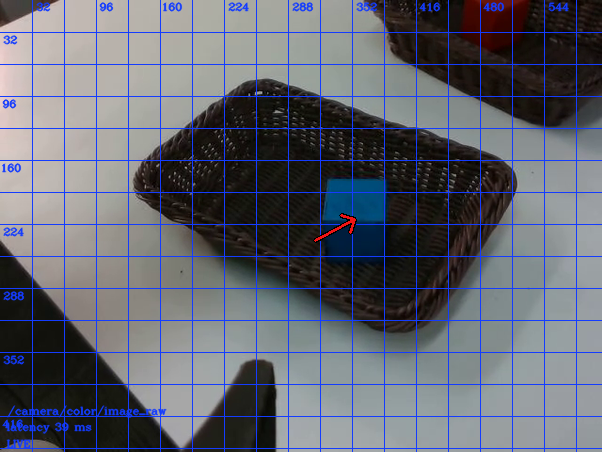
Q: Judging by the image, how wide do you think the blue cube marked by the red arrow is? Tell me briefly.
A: Probably around 4.8 centimeters.
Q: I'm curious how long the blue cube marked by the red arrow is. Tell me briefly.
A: Roughly 6.9 centimeters at its longest.
